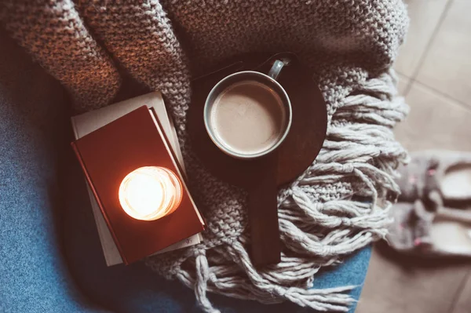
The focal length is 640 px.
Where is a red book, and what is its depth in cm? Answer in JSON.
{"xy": [119, 162], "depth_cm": 75.7}
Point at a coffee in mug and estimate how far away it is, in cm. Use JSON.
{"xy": [248, 113], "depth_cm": 76.5}
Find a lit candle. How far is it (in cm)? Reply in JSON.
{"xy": [150, 193], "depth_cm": 73.2}
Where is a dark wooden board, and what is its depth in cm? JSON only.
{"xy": [272, 163], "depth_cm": 77.2}
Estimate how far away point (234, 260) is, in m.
0.794
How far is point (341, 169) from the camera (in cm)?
79.3
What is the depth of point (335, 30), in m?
0.751
